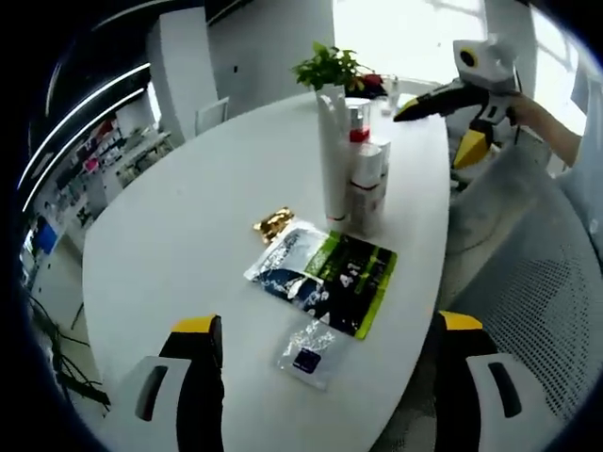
- depth at the white table located at (188, 226): 32.0 cm
- distance between the white table located at (188, 226) and the surface at (441, 145): 68.8 cm
- the surface at (230, 123) depth (from camera): 90.3 cm
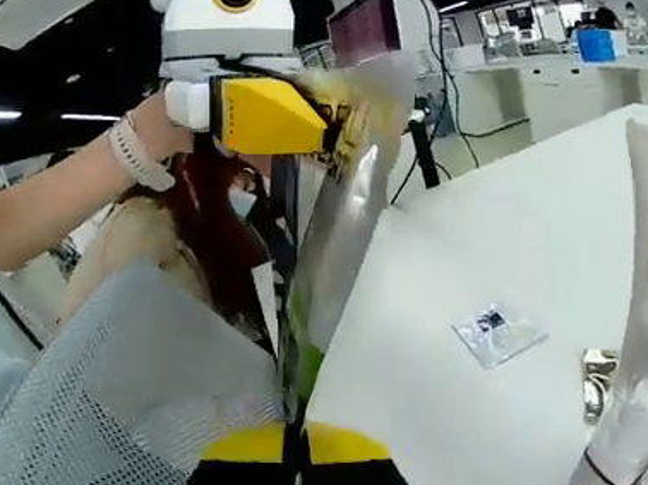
- depth at the worktop located at (511, 419): 19.2 cm
- distance between the worktop located at (511, 419) and the surface at (18, 383): 29.7 cm
- the surface at (62, 26) depth (from camera): 224.9 cm
